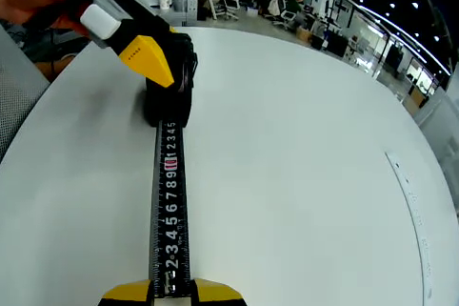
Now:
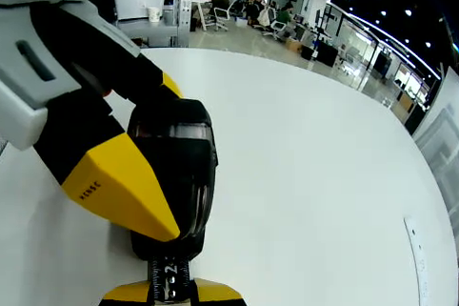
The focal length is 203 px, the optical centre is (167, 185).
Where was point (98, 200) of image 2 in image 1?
[137, 59]
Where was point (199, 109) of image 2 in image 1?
[187, 36]
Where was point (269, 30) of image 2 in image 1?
[279, 20]
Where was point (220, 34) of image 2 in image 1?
[230, 23]
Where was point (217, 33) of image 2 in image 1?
[227, 22]
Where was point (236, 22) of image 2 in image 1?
[247, 11]
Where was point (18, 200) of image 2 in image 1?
[63, 113]
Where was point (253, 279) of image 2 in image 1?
[234, 145]
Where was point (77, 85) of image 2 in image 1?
[131, 17]
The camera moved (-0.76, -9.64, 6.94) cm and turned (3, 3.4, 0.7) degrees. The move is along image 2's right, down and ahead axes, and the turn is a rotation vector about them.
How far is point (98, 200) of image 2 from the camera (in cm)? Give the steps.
Match in image 1: (137, 59)
Lens distortion: too large to triangulate
Depth by eye ~ 6.7 cm
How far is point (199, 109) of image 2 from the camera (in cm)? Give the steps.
Match in image 1: (187, 36)
Lens distortion: too large to triangulate
Depth by eye ~ 9.4 cm
